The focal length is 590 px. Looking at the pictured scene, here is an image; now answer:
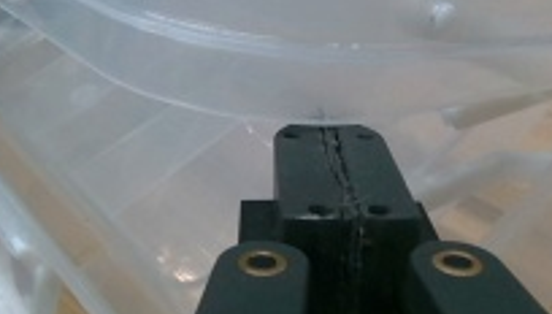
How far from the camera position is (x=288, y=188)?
0.300 ft

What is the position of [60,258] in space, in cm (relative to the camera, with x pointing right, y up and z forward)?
(-7.7, -3.6, 21.2)

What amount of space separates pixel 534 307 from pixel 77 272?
0.174 meters

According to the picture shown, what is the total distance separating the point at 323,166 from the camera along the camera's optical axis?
10.0cm

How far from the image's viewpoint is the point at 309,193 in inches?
3.52

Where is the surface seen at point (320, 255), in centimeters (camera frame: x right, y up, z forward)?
(0.6, -1.4, 8.4)

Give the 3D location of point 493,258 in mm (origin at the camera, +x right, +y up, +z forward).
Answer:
(27, -13, 75)

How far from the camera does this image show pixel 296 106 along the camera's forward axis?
12.3 cm

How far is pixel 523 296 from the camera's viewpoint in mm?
67

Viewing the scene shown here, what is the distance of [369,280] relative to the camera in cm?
8.4

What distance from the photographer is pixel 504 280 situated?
2.77 inches

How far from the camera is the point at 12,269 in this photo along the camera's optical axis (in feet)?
0.813

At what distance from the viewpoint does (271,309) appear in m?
0.066
